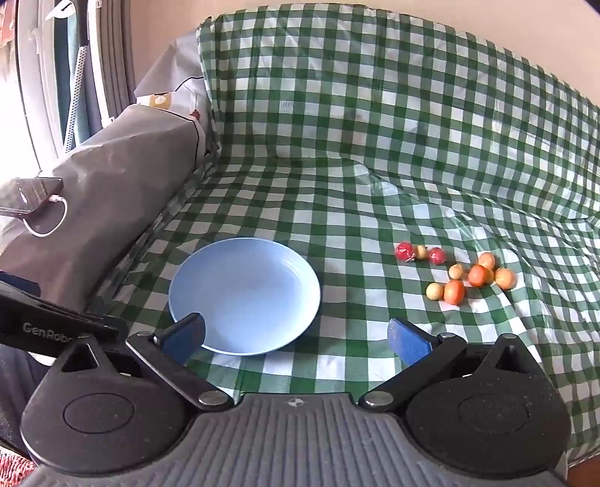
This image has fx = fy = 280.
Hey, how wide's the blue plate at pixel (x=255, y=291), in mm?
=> 196 millimeters
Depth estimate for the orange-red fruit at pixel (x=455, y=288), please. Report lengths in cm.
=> 36.8 centimeters
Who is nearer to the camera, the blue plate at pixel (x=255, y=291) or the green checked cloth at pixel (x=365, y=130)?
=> The blue plate
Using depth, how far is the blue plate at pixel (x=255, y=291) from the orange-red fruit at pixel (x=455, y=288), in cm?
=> 29.2 centimeters
